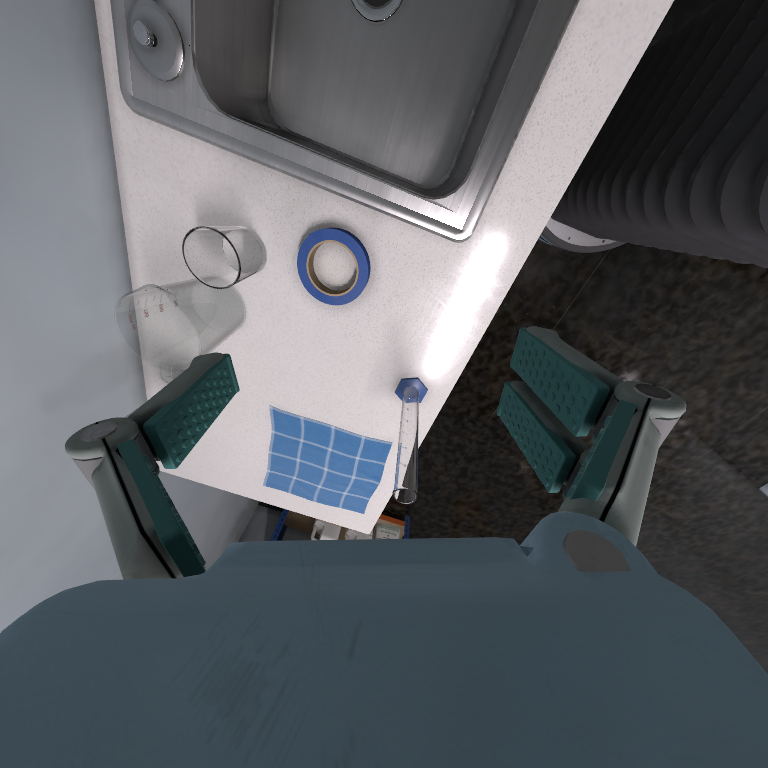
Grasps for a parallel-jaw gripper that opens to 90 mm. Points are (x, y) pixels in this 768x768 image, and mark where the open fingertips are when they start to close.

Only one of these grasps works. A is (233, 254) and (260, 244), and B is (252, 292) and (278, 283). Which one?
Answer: A

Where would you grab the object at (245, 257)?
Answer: [[226, 219], [254, 281]]

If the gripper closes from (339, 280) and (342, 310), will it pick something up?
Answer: Yes

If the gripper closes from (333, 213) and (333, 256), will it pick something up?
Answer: Yes

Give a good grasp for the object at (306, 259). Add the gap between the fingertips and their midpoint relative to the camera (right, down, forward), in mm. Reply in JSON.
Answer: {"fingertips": [[309, 227], [326, 252]], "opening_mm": 42, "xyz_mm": [-101, -222, 450]}

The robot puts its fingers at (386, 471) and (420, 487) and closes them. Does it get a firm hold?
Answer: Yes

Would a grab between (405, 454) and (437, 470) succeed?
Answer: No

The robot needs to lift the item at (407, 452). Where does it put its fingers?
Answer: [[386, 473], [426, 476]]

